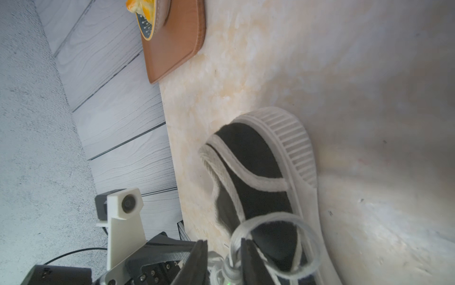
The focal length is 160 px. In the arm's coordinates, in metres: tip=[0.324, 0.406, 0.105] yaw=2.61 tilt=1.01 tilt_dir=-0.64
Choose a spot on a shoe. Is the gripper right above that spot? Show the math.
Shoe: at (263, 139)
Going straight down, the gripper lands at: (229, 240)
Gap right in the picture ≈ -0.014 m (measured parallel to the ground, though from here the point appears right of the landing spot)
Gap up in the picture ≈ 0.050 m
Picture right, in the arm's axes = (cos(yaw), sin(yaw)) = (cos(2.61), sin(2.61)) = (-0.862, 0.507)
Picture up, in the arm's axes = (-sin(yaw), cos(yaw)) = (-0.507, -0.862)
Move = gap right × picture right + gap up × picture up = -0.014 × (-0.862, 0.507) + 0.050 × (-0.507, -0.862) = (-0.013, -0.050) m
Goal = tip + move = (0.324, 0.406) + (-0.013, -0.050) = (0.311, 0.356) m
Distance to move = √((-0.013)² + (-0.050)²) = 0.052 m
Lined up (within 0.02 m)? 0.052 ≥ 0.02, so no
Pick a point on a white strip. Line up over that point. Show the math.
White strip: at (266, 184)
Going straight down, the gripper lands at: (229, 240)
Gap right in the picture ≈ 0.000 m
Gap up in the picture ≈ 0.026 m
Picture right, in the arm's axes = (cos(yaw), sin(yaw)) = (cos(2.61), sin(2.61)) = (-0.862, 0.507)
Picture up, in the arm's axes = (-sin(yaw), cos(yaw)) = (-0.507, -0.862)
Move = gap right × picture right + gap up × picture up = 0.000 × (-0.862, 0.507) + 0.026 × (-0.507, -0.862) = (-0.013, -0.022) m
Goal = tip + move = (0.324, 0.406) + (-0.013, -0.022) = (0.311, 0.384) m
Distance to move = √((-0.013)² + (-0.022)²) = 0.026 m
Already lined up (within 0.02 m)? 0.026 ≥ 0.02, so no
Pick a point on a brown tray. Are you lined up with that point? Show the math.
Brown tray: at (173, 45)
Going straight down, the gripper lands at: (229, 240)
Gap right in the picture ≈ -0.298 m
Gap up in the picture ≈ 0.147 m
Picture right, in the arm's axes = (cos(yaw), sin(yaw)) = (cos(2.61), sin(2.61)) = (-0.862, 0.507)
Picture up, in the arm's axes = (-sin(yaw), cos(yaw)) = (-0.507, -0.862)
Move = gap right × picture right + gap up × picture up = -0.298 × (-0.862, 0.507) + 0.147 × (-0.507, -0.862) = (0.182, -0.278) m
Goal = tip + move = (0.324, 0.406) + (0.182, -0.278) = (0.506, 0.128) m
Distance to move = √(0.182² + (-0.278)²) = 0.332 m
Lined up (within 0.02 m)? 0.332 ≥ 0.02, so no
